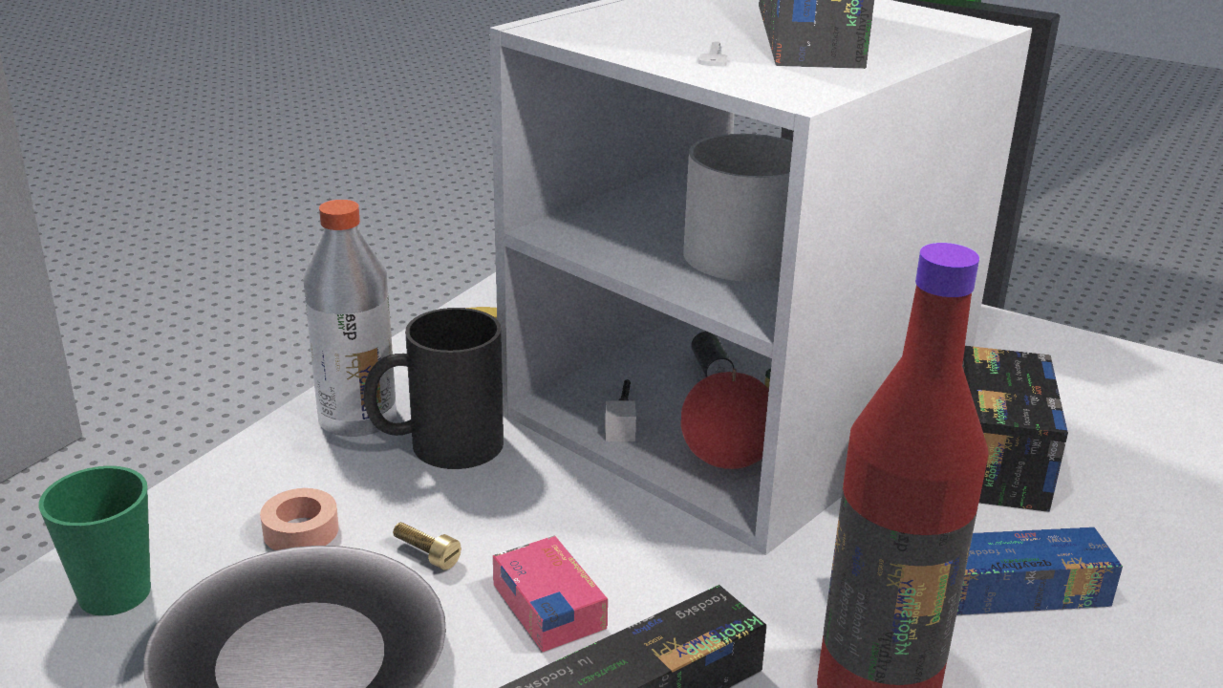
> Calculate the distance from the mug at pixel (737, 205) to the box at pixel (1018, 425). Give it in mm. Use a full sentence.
The mug at pixel (737, 205) and the box at pixel (1018, 425) sit about 269mm from each other.
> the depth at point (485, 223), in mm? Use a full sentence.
From the lens, point (485, 223) is about 3377mm away.
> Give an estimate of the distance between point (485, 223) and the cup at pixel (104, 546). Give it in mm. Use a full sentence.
Between point (485, 223) and the cup at pixel (104, 546), the distance is 2612mm.
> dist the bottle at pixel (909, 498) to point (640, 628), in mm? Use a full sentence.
The segment joining the bottle at pixel (909, 498) and point (640, 628) has a length of 198mm.
